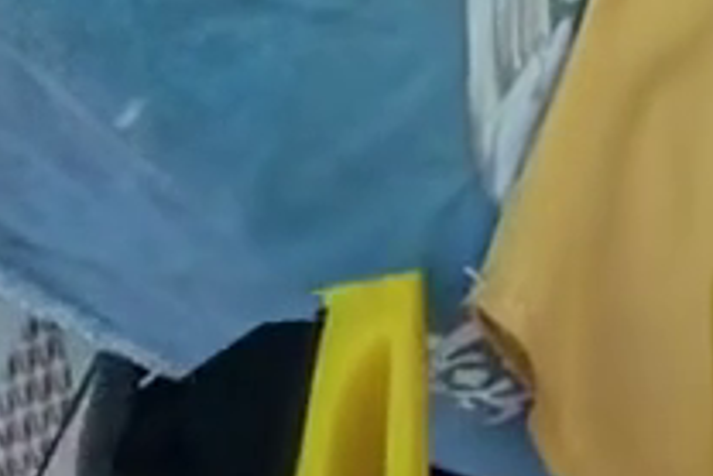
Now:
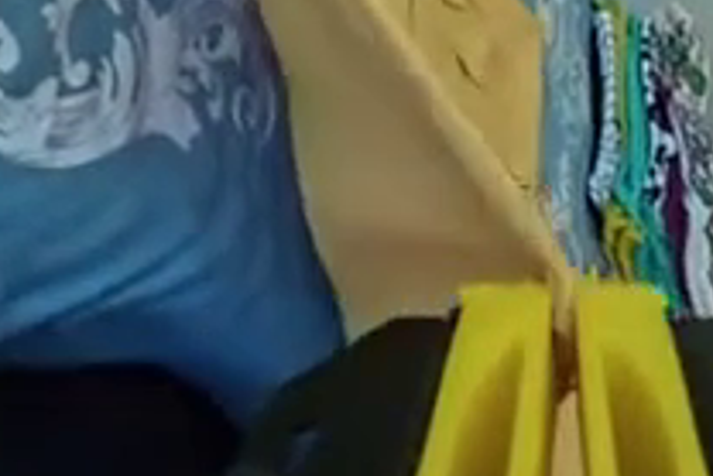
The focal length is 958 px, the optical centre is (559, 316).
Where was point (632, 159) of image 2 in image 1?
out of view
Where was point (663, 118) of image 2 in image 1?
out of view
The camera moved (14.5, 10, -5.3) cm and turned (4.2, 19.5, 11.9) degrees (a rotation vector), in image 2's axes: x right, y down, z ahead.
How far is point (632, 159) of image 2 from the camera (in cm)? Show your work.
In image 1: out of view, so can't triangulate
Estimated depth ≈ 123.7 cm
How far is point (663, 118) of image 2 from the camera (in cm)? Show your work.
In image 1: out of view, so can't triangulate
Estimated depth ≈ 126.2 cm
